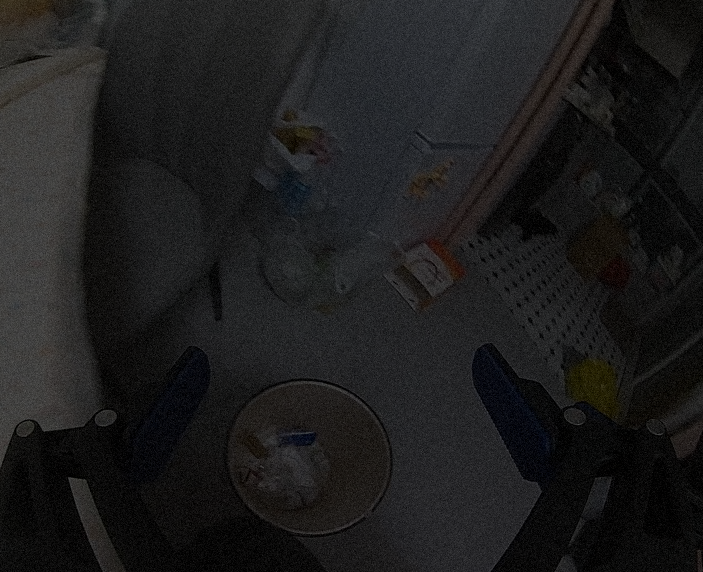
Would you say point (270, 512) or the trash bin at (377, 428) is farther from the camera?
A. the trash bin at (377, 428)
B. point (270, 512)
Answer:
A. the trash bin at (377, 428)
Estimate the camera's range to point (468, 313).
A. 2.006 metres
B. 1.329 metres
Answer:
B. 1.329 metres
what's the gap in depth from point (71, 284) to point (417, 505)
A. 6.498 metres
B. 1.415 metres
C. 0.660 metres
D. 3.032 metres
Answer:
C. 0.660 metres
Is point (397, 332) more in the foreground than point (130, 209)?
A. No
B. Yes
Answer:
A. No
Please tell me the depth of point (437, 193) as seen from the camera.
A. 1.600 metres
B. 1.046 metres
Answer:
B. 1.046 metres
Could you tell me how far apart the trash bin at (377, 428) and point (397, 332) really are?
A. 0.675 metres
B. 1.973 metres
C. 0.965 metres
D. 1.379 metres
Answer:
A. 0.675 metres
